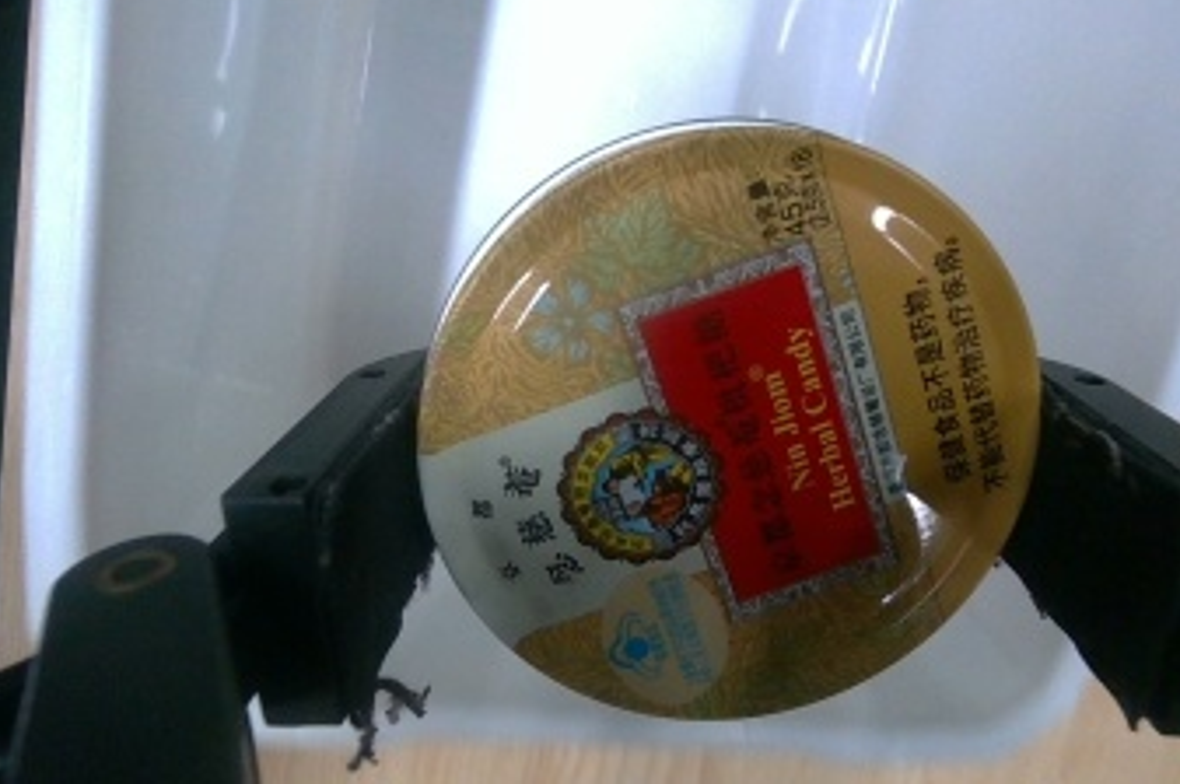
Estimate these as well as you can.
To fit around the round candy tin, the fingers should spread 6.6 cm.
